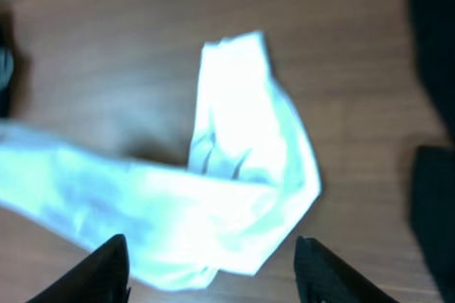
- Straight-line distance, gripper fingertips to the white fabric at (205, 218)? No need to be exact.
- 310 millimetres
